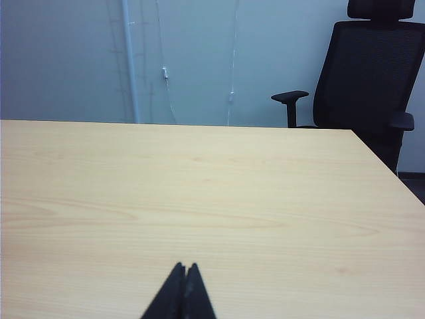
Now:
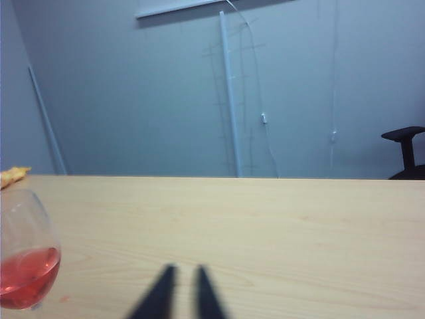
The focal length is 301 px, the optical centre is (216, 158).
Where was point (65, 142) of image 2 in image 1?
out of view
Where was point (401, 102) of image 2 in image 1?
[290, 68]
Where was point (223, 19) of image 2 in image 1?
out of view
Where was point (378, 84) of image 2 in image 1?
[272, 48]
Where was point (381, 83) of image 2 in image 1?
[275, 48]
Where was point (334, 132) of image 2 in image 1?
[232, 92]
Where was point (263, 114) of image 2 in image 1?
[164, 68]
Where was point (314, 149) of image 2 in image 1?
[213, 108]
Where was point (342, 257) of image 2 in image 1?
[226, 189]
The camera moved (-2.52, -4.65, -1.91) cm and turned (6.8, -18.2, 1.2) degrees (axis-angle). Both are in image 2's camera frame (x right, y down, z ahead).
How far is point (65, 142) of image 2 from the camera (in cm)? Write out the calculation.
Match in image 1: out of view, so can't triangulate
Depth by eye ~ 267.3 cm
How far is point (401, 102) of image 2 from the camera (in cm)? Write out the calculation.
Match in image 1: (290, 68)
Lens distortion: small
Corrected for the turn = (290, 68) rotated by (-6.8, 18.2, -1.2) degrees = (398, 94)
Shift in y = 94 - 102 = -8 px, too small to triangulate
Depth by eye ~ 183.0 cm
